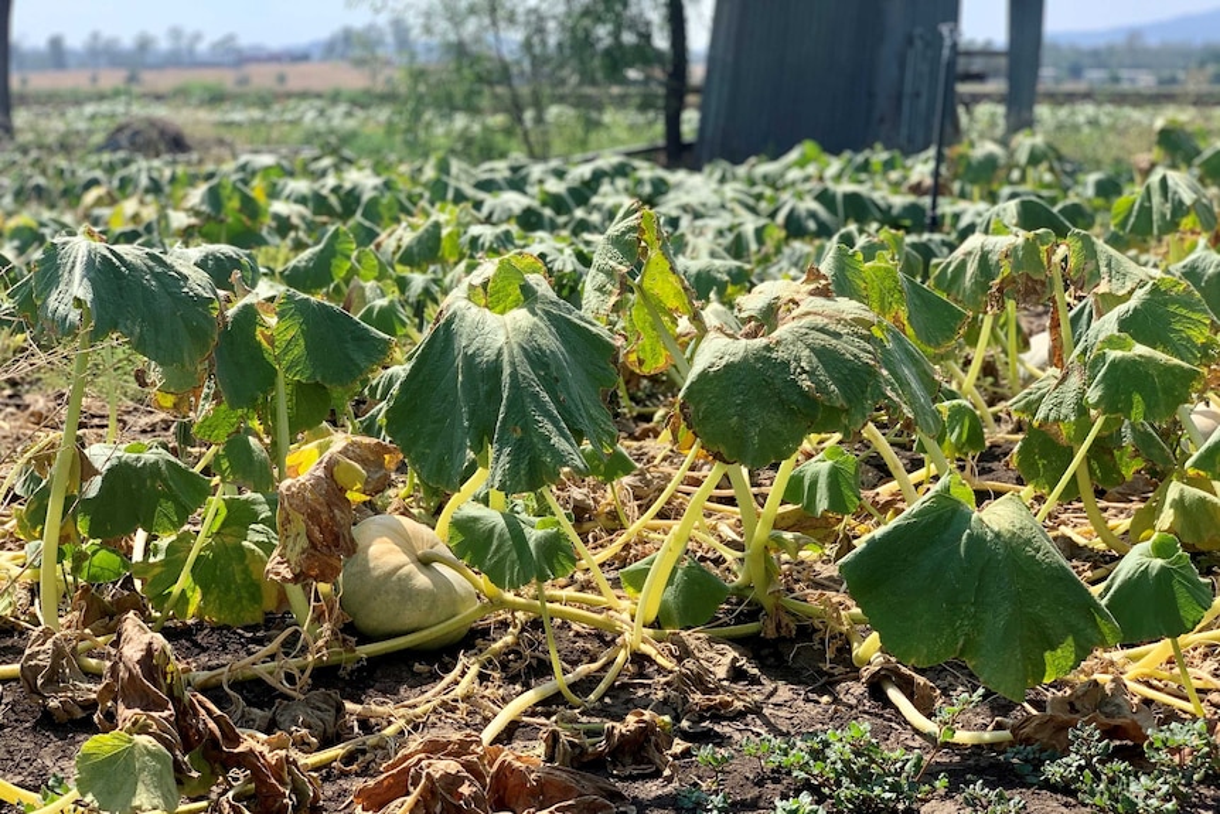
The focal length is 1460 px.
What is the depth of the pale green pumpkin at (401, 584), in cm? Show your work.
Edges: (340, 590), (476, 591)
True span: about 29.2 cm
Span in the image = sqrt((476 - 340)^2 + (591 - 590)^2) = 136 px
Distance = focal length * true span / span in the image = 1460 * 29.2 / 136 = 313.5 cm
